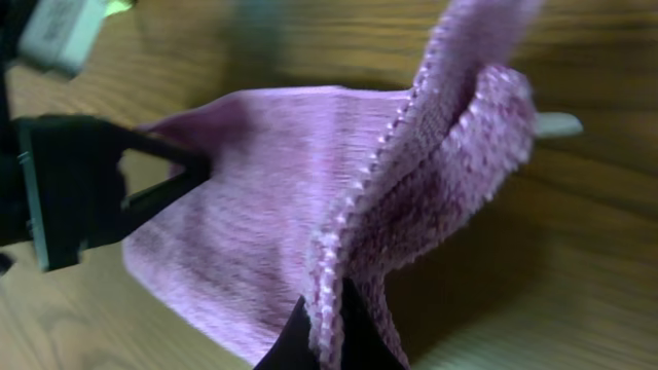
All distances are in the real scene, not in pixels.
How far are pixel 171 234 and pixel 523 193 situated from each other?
0.21 metres

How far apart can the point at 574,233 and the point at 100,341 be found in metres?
0.35

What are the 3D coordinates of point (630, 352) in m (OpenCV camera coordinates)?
(0.107, 0.059, 0.117)

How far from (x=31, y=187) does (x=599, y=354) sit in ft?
0.74

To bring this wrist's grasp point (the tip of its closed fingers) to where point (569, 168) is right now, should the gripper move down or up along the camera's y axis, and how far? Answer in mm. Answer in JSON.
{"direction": "up", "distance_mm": 41}

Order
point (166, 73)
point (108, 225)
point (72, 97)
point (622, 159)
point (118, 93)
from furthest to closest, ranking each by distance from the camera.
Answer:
point (72, 97), point (118, 93), point (166, 73), point (108, 225), point (622, 159)

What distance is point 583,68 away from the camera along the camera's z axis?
132mm

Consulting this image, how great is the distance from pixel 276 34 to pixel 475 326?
0.20 meters

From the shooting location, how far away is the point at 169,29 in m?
0.28

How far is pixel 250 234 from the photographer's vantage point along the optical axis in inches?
7.86

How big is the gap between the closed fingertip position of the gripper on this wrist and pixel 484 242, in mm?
85

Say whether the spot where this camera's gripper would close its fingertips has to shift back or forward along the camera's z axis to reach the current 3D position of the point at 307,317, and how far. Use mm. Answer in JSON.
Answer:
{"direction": "back", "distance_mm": 25}

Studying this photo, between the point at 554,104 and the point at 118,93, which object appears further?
the point at 118,93

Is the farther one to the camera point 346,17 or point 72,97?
point 72,97

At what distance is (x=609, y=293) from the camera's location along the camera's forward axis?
121mm

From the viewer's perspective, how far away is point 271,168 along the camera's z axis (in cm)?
19.7

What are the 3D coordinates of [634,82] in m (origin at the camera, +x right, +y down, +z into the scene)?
(0.116, -0.038, 0.124)

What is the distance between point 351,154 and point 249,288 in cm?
9.4

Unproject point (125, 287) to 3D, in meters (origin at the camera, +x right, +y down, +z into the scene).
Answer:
(-0.167, 0.087, 0.276)

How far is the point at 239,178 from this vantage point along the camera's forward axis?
8.27 inches

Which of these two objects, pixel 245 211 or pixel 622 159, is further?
pixel 245 211

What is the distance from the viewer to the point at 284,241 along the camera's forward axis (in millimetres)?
186

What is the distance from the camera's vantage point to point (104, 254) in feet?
0.98

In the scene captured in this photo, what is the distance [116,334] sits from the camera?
27.7 centimetres

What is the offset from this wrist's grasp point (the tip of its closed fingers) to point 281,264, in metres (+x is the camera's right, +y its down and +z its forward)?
(-0.025, 0.010, 0.090)

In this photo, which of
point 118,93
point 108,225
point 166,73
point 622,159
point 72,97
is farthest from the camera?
point 72,97
